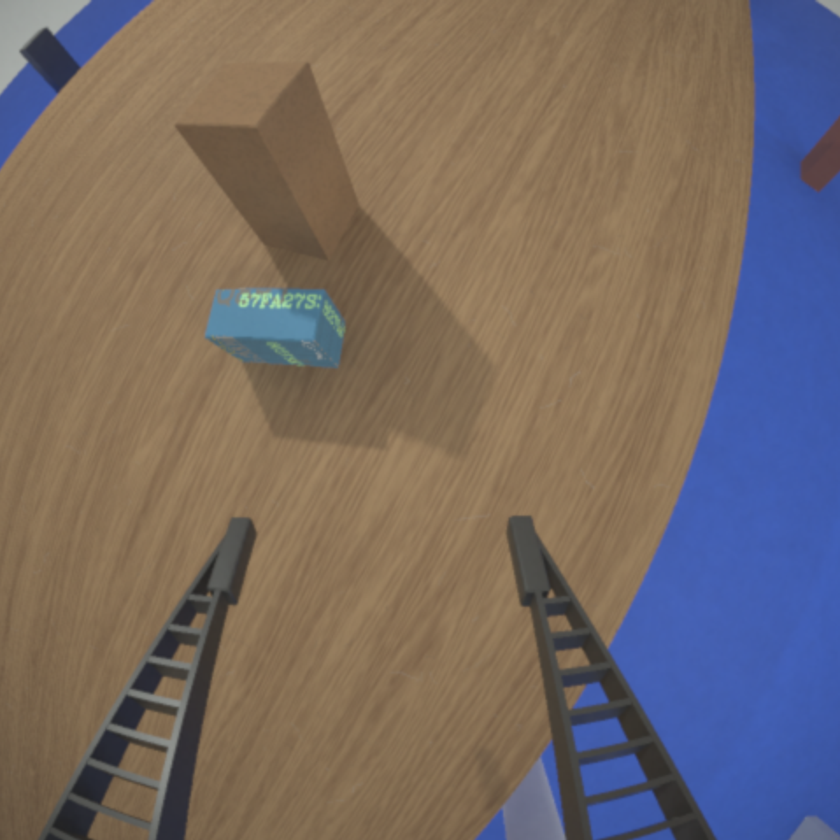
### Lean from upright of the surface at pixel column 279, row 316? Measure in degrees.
approx. 90°

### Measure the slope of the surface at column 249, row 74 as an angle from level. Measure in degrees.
approx. 0°

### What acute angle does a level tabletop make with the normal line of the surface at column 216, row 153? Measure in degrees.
approx. 0°

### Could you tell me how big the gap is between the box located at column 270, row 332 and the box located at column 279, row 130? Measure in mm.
approx. 39 millimeters

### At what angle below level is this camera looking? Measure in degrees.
approx. 79°

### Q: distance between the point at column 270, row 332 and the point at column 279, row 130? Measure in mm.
approx. 93 millimeters

